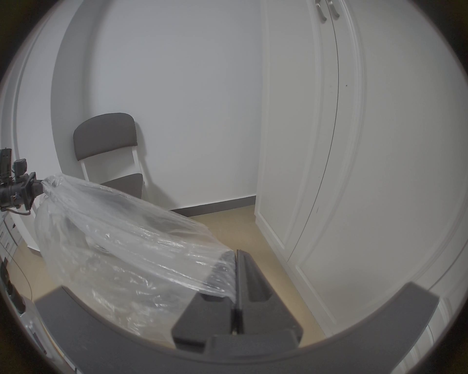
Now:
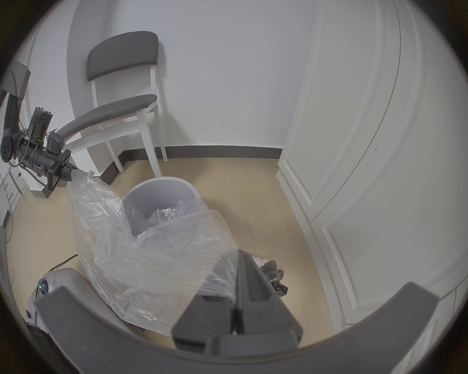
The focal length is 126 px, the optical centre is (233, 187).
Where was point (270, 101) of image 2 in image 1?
[238, 160]
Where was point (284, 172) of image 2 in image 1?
[260, 220]
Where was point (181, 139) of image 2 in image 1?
[168, 204]
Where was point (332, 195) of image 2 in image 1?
[296, 241]
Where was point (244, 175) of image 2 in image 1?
[227, 228]
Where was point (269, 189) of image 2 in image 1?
[250, 237]
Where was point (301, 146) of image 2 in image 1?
[267, 201]
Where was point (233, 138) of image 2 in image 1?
[213, 197]
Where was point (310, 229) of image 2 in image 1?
[289, 267]
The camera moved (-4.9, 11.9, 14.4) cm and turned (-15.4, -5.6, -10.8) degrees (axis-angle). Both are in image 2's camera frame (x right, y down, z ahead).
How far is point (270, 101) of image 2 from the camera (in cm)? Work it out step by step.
Same point in image 1: (238, 160)
Lens distortion: too large to triangulate
Estimated depth ~ 64.3 cm
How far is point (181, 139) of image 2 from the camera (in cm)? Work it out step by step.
Same point in image 1: (168, 204)
Lens distortion: too large to triangulate
Estimated depth ~ 75.0 cm
